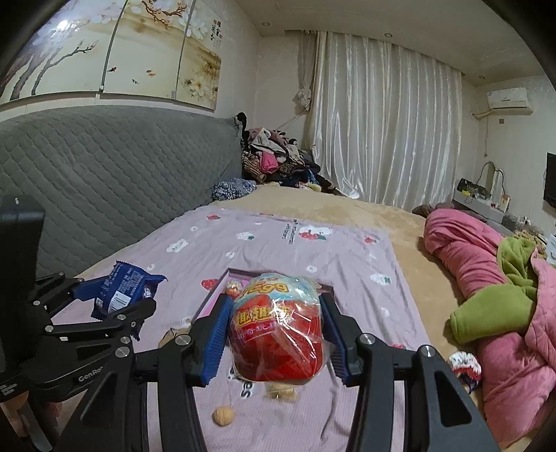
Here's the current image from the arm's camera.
1. Compute the depth of the point at (x=426, y=314) in camera coordinates. In m, please. Digits only.
0.49
2. From the camera, how far is the point at (x=343, y=150) (m)? Digits only.
2.32
3. How distant is the point at (x=208, y=73) from the point at (x=286, y=81) (m)? Digits only.
1.37
4. Does the gap between the lens and the point at (x=324, y=302) exceed 0.2m?
No
